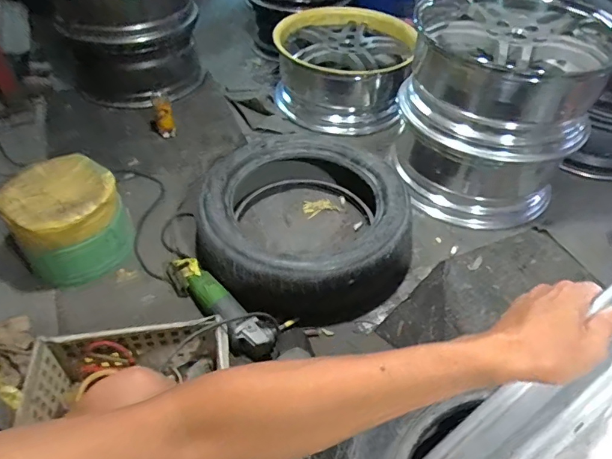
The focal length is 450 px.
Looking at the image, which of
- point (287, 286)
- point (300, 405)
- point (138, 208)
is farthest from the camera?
point (138, 208)

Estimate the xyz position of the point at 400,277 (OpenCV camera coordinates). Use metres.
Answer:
(0.223, 0.113, 1.069)

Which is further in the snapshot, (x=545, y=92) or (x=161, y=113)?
(x=161, y=113)

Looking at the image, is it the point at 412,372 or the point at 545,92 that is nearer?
the point at 412,372

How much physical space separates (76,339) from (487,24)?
3.850 feet

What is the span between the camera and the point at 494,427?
37.2 centimetres

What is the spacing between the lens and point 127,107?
5.267 feet

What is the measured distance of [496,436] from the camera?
1.213ft

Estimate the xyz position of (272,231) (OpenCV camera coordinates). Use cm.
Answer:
(-8.6, 0.4, 115.6)

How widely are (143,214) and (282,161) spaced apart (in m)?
0.433

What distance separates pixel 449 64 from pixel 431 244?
1.506 ft

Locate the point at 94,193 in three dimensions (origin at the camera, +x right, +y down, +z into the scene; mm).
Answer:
(-487, -84, 1032)

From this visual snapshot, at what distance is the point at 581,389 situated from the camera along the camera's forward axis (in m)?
0.362

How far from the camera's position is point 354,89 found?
60.44 inches

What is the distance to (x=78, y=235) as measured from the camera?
98.5cm

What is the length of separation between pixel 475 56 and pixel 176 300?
926 mm

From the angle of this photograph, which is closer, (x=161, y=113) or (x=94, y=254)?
(x=94, y=254)

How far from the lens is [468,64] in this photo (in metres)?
1.077

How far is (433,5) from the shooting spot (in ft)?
3.900

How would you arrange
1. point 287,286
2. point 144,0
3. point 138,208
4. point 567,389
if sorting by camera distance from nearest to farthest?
point 567,389 → point 287,286 → point 138,208 → point 144,0

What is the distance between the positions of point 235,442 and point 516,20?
4.018ft

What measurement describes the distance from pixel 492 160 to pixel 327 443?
1.003 meters

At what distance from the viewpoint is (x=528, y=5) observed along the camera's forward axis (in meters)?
1.177
